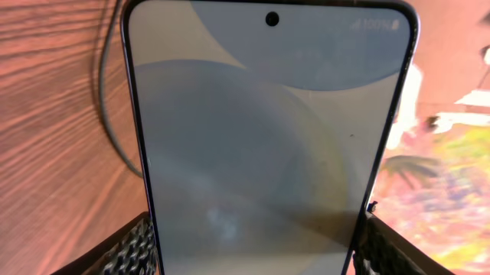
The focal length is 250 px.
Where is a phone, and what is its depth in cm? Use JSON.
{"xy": [268, 76], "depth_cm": 7.1}
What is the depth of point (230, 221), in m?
0.091
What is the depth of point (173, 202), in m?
0.088
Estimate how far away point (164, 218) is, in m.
0.090
